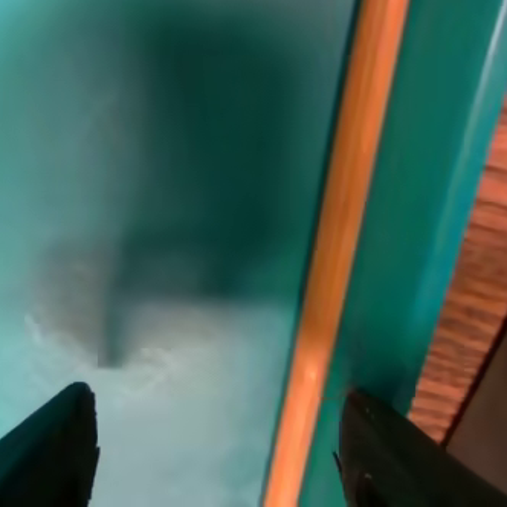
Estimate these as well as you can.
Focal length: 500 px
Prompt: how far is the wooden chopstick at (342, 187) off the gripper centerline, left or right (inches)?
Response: Right by 0.9in.

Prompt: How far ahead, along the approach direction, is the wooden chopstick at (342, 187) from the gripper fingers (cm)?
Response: 1.3cm.

